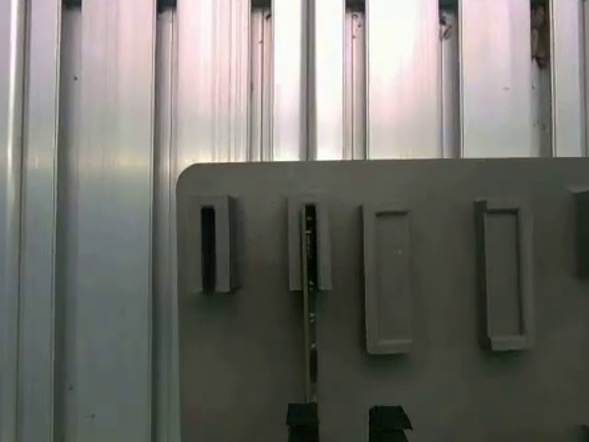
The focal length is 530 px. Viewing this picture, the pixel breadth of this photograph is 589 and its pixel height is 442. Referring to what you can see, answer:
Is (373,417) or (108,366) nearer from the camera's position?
(373,417)

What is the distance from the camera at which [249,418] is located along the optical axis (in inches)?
8.14

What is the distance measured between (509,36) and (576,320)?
0.121 m

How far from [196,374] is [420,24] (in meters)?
0.171

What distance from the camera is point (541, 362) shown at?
0.207m

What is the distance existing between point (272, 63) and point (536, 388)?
17.1cm

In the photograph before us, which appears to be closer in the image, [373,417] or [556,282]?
[373,417]

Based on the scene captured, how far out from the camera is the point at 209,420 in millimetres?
207

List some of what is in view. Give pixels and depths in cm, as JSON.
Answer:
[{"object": "ribbed aluminium tabletop", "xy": [57, 226], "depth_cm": 22.0}]

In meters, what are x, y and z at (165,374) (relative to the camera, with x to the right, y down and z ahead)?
(-0.052, 0.063, 0.217)

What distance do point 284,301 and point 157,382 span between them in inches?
2.48

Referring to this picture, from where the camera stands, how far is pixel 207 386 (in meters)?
0.208

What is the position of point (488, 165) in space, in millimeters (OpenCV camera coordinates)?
(78, -22, 210)

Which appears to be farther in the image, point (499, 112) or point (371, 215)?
point (499, 112)

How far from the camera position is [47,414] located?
0.216m

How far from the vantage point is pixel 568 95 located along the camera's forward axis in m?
0.221

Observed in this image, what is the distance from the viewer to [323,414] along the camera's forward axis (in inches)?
8.09

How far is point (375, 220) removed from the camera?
200 millimetres
